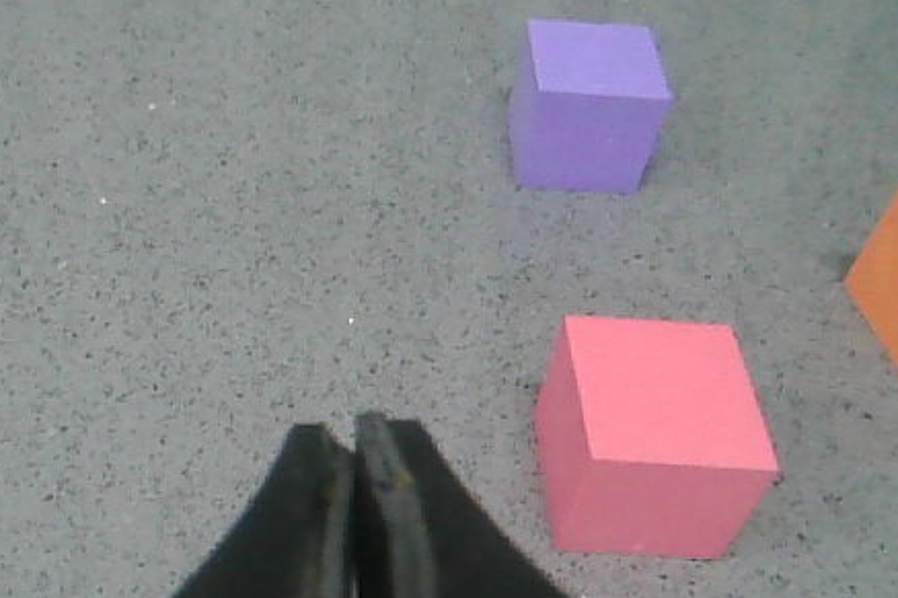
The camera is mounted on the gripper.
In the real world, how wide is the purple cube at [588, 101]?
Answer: 7.7cm
